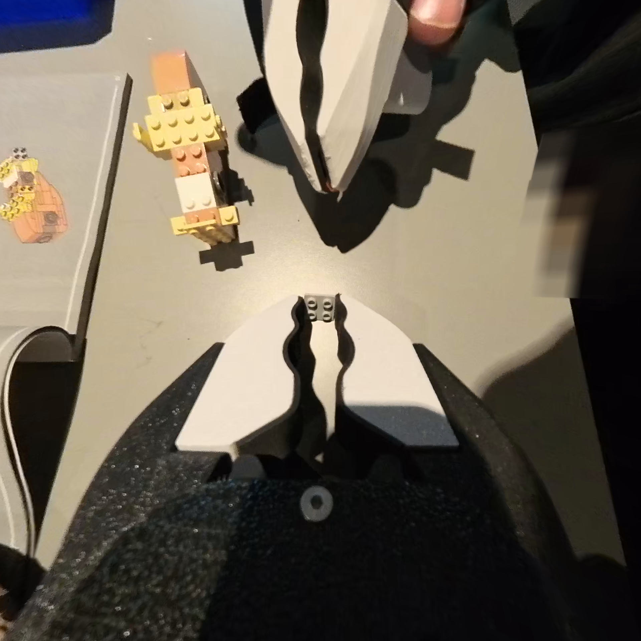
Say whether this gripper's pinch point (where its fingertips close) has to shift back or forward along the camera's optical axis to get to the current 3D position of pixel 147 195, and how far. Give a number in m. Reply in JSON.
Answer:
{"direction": "forward", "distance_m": 0.025}

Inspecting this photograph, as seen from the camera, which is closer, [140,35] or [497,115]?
[497,115]

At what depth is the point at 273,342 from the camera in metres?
0.094

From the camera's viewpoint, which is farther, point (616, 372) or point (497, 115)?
point (497, 115)

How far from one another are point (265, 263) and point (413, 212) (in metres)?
0.093

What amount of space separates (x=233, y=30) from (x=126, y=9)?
0.286ft

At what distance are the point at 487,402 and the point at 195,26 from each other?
0.318 m

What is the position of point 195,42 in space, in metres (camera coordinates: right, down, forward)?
(-0.090, -0.201, 0.194)

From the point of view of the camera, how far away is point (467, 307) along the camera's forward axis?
0.482ft

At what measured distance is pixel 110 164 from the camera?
0.168 metres

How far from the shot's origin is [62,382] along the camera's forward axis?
5.61 inches

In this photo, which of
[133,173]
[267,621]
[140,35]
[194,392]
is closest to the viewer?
[267,621]

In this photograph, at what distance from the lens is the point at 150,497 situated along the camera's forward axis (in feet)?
0.175

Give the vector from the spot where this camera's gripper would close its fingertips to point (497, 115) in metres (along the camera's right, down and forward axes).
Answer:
(0.115, -0.122, 0.031)

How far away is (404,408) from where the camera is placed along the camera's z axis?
7.2cm

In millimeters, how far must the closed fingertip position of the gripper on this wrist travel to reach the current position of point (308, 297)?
8

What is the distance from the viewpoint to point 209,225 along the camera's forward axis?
4.93 inches

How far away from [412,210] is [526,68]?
14.5 cm

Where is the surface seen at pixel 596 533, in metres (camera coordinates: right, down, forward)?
(0.125, 0.096, 0.121)

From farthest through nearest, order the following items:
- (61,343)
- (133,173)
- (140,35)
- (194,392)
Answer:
(140,35)
(133,173)
(61,343)
(194,392)

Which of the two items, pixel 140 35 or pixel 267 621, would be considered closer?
pixel 267 621

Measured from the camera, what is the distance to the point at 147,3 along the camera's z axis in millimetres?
204

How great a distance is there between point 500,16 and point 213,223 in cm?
25.6

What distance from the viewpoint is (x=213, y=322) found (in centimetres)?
14.9

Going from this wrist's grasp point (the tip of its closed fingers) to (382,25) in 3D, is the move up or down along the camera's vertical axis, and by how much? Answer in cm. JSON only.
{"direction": "up", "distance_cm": 8.2}

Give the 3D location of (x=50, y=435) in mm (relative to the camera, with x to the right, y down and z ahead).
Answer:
(-137, 59, 137)

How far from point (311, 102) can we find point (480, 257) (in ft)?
0.384
